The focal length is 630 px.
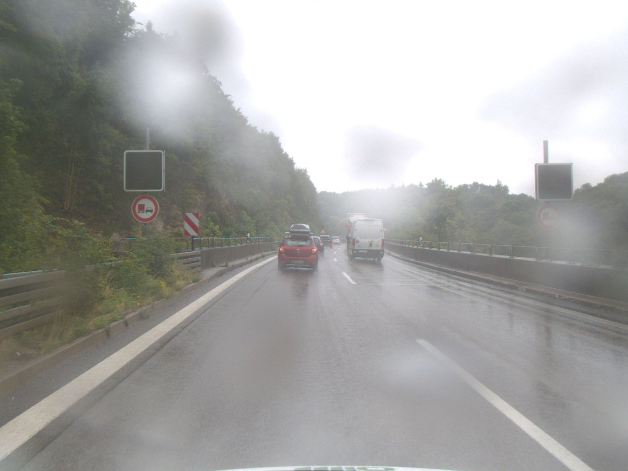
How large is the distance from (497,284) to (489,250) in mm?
1034

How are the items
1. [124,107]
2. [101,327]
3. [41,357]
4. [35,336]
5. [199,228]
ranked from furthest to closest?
[199,228], [124,107], [101,327], [35,336], [41,357]

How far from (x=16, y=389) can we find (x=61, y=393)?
46 centimetres

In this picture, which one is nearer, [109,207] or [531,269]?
[109,207]

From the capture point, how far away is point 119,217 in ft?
57.3

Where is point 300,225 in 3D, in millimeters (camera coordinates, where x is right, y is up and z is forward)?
(-579, 413, 26035)

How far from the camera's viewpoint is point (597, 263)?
1892cm

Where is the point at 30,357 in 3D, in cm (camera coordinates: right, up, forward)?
(-327, -134, 730)

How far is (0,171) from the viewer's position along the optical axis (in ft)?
45.9

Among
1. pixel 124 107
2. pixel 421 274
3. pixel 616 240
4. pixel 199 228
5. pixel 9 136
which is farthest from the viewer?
pixel 421 274

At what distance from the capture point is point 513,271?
19670mm

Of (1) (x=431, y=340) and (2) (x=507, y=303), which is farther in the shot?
(2) (x=507, y=303)

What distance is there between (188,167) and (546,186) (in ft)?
33.8

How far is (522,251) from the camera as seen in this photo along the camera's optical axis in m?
19.6

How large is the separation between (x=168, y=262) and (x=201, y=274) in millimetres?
978

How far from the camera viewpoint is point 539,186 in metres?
19.3

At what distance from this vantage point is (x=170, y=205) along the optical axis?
1775 cm

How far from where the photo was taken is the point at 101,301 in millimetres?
10328

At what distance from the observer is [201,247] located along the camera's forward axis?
17831mm

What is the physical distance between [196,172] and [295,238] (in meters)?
8.99

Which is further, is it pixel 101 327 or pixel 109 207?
pixel 109 207

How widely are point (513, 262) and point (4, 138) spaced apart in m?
14.5

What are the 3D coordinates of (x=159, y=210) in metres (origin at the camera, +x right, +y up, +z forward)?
(-4.32, 0.68, 17.73)
